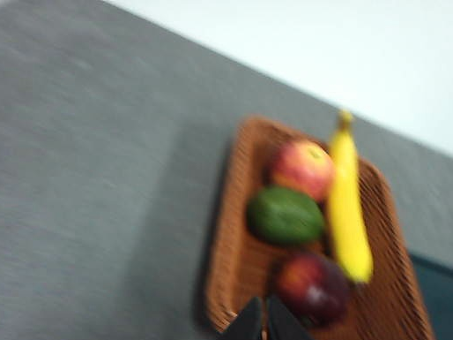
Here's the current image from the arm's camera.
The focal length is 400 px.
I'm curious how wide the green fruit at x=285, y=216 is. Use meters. It's about 0.05 meters across.
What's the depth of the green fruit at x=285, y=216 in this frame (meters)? Its depth is about 0.37 meters.
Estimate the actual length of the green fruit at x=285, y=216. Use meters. Around 0.08 meters long.
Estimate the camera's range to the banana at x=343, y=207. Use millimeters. Roughly 431 millimeters from the viewpoint.
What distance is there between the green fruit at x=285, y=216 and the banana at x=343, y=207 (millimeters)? They're about 89 millimeters apart.
